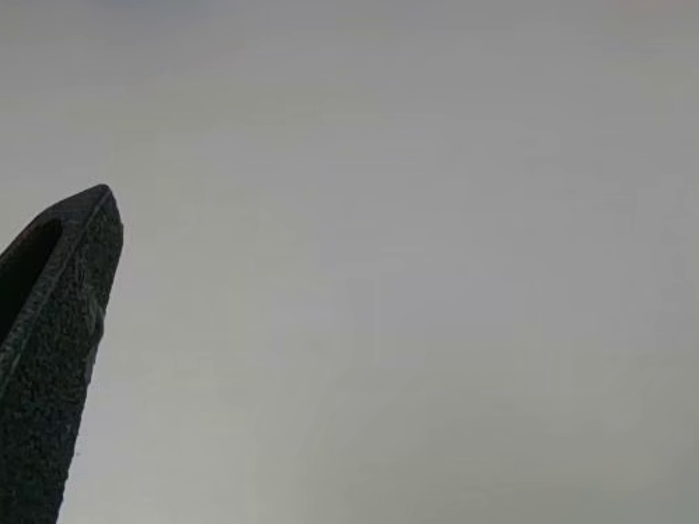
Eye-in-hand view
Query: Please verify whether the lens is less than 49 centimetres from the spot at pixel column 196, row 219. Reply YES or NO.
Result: YES.
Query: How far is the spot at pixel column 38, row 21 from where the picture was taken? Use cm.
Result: 46.5 centimetres.
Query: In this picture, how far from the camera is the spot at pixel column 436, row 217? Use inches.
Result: 13.0 inches.
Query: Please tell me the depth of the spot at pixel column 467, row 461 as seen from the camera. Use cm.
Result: 25.5 centimetres.
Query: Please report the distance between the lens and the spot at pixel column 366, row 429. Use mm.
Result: 267 millimetres.
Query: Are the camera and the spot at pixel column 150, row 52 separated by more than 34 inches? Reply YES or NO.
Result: NO.
